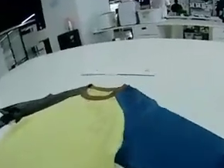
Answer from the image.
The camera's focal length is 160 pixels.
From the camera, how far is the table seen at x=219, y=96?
The distance between the lens and the table seen at x=219, y=96 is 30.6 cm.
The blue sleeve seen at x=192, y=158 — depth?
The estimated depth of the blue sleeve seen at x=192, y=158 from the camera is 18.4 cm.
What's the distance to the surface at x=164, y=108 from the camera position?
The camera is separated from the surface at x=164, y=108 by 30.4 cm.
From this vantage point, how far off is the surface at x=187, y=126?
The camera is separated from the surface at x=187, y=126 by 24.4 cm.
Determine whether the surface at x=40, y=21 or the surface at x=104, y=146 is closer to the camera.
In the depth comparison of the surface at x=40, y=21 and the surface at x=104, y=146, the closer one is the surface at x=104, y=146.
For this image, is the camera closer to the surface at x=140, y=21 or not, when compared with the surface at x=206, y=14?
Yep.
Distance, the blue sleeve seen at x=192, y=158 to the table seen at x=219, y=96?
The blue sleeve seen at x=192, y=158 and the table seen at x=219, y=96 sit about 19.5 cm from each other.
